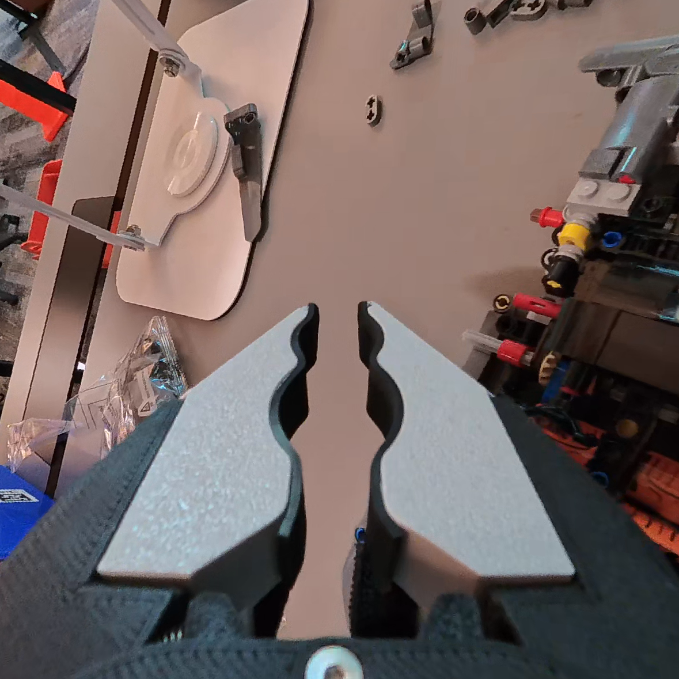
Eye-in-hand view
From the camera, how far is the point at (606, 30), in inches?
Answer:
Around 7.2 in
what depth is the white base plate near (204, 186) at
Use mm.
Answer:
Around 323 mm
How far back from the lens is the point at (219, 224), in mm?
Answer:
Around 312 mm
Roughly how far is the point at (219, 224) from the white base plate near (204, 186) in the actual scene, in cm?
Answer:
Around 3.2 cm
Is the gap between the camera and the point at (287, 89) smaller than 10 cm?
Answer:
Nope
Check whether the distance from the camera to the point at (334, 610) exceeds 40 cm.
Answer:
Nope
